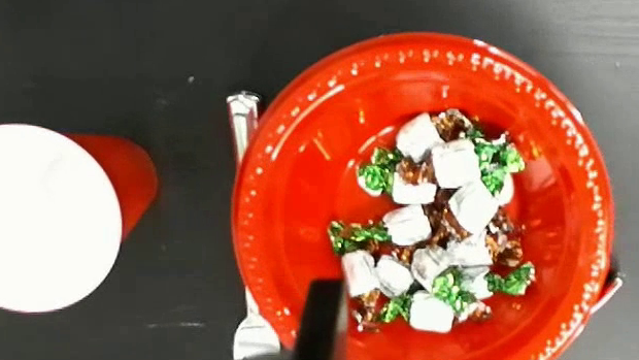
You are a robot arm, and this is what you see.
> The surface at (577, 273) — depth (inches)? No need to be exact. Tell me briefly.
In camera coordinates, the surface at (577, 273) has a depth of 13 in.
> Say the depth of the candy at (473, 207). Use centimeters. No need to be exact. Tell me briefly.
The estimated depth of the candy at (473, 207) from the camera is 36 cm.
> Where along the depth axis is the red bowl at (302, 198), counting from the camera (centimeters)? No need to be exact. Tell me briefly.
From the lens, the red bowl at (302, 198) is about 37 cm away.
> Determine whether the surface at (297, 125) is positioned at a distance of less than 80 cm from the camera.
yes
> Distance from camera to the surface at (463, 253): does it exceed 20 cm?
yes
